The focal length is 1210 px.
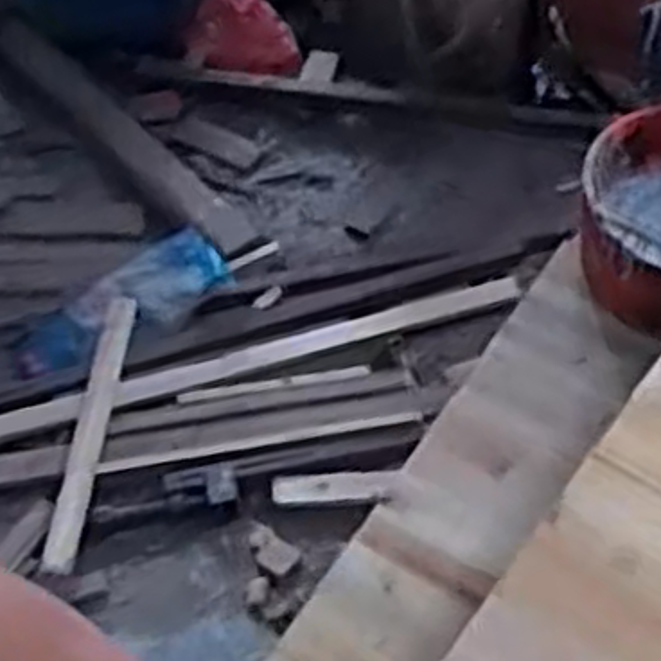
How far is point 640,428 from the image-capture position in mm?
763

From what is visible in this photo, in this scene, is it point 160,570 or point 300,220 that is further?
point 300,220

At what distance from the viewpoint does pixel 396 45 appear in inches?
85.26

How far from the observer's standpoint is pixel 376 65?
7.098ft

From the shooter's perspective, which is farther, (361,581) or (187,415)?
(187,415)

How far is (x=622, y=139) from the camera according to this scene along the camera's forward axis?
1.057 m

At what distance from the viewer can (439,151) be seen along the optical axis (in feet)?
6.814

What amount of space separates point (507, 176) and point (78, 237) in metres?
0.714

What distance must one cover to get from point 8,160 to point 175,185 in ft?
1.011

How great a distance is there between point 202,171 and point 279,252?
0.228 m

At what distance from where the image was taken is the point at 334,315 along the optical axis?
1831 millimetres

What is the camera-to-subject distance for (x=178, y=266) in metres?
1.856

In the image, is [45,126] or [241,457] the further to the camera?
[45,126]

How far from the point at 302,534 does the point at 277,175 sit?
26.50 inches

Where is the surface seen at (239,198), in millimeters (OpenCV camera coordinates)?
(-150, -220, 2018)

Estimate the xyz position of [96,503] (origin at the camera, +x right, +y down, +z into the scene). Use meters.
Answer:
(-0.319, 0.237, 1.664)

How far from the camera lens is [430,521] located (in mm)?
917

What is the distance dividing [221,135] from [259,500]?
716mm

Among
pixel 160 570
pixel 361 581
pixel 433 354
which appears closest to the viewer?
pixel 361 581

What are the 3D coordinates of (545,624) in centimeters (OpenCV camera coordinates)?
(12.3, 16.9, 68.6)

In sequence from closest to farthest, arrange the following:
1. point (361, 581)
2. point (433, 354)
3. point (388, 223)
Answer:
point (361, 581) → point (433, 354) → point (388, 223)

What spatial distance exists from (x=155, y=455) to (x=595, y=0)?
3.445 ft

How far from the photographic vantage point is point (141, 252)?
1.893m
